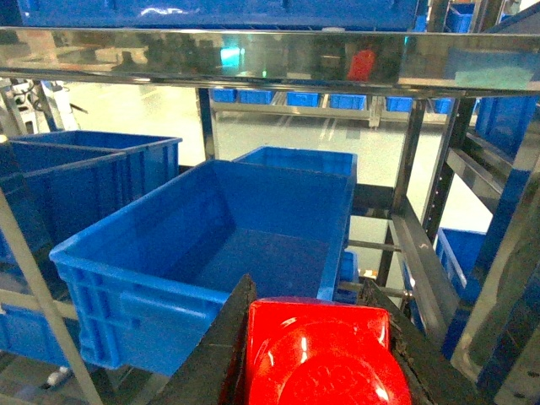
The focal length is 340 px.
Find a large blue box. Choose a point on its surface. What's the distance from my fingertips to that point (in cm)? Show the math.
Where the fingertips would meet: at (304, 287), depth: about 10.1 cm
Large blue box: at (211, 245), depth: about 72.5 cm
Ahead = object depth - fingertip depth = 72.5 - 10.1 = 62.4 cm
Right of the fingertips: about -14.4 cm
Down from the fingertips: about 5.0 cm
Distance = sqrt(ahead^2 + right^2 + down^2) = sqrt(62.4^2 + (-14.4)^2 + 5.0^2) = 64.2 cm
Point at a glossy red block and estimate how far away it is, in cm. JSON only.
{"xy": [316, 354], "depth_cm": 6.4}
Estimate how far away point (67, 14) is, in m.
0.380
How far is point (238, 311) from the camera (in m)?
0.074
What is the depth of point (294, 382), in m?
0.061
